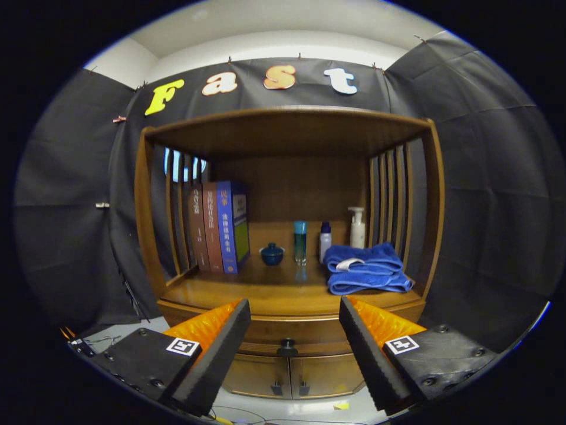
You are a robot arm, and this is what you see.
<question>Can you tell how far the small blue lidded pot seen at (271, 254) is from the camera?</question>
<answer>approximately 20.3in</answer>
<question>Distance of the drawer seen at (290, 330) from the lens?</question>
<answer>approximately 10.9in</answer>
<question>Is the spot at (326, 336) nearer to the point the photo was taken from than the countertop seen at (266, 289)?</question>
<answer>yes</answer>
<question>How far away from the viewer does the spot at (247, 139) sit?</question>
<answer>approximately 16.0in</answer>
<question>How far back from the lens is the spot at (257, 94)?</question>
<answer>approximately 39.4in</answer>
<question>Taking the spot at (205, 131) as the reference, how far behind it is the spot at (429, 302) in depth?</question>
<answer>approximately 13.8in</answer>
